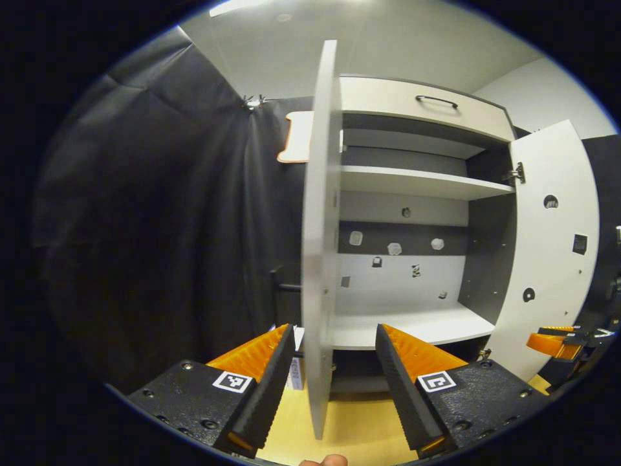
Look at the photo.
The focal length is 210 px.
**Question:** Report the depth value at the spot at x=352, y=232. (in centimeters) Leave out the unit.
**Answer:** 22

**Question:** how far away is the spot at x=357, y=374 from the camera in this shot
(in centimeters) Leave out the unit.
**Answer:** 22

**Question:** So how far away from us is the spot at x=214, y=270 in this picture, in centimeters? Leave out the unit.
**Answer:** 30

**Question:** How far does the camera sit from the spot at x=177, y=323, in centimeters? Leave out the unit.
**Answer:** 25

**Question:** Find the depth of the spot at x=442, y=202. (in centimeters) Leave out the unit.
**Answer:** 20

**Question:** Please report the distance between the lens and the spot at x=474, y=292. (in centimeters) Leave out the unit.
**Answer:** 18

